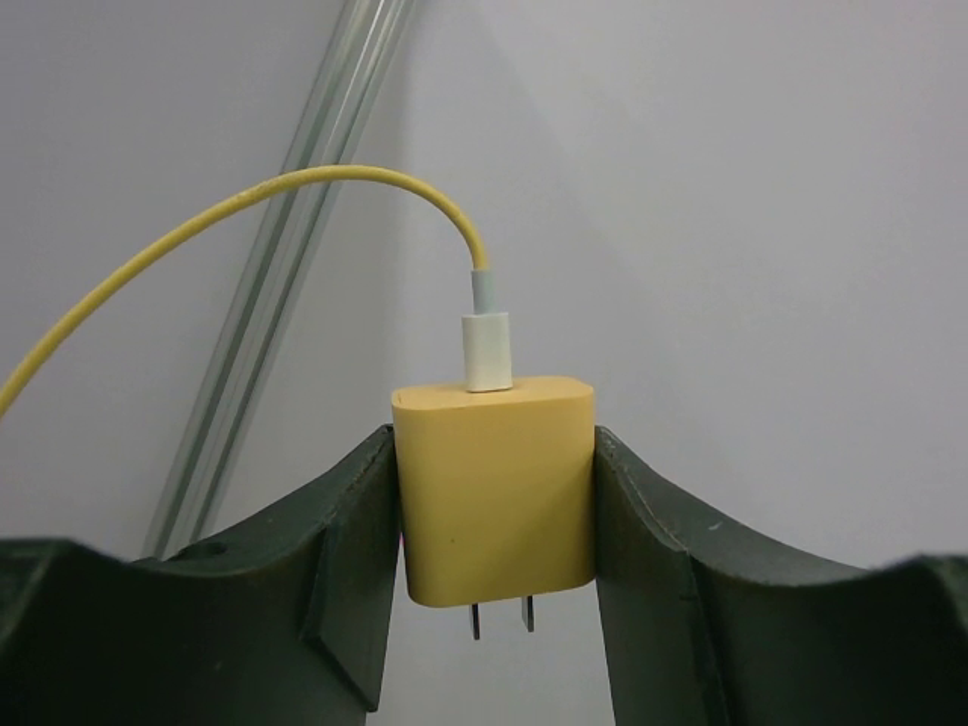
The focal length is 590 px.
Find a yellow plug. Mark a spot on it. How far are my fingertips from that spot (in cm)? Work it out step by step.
Where the fingertips would meet: pixel (495, 440), depth ~ 14.9 cm
Yellow plug: pixel (495, 462), depth ~ 11.6 cm
Forward = object depth - fingertip depth = 11.6 - 14.9 = -3.3 cm
Right of the fingertips ~ 0.0 cm
Down from the fingertips ~ 0.0 cm
Straight-line distance = sqrt(forward**2 + right**2 + down**2) = sqrt((-3.3)**2 + 0.0**2 + 0.0**2) = 3.3 cm
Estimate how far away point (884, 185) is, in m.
0.32
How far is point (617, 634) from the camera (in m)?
0.11
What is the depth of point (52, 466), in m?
0.36
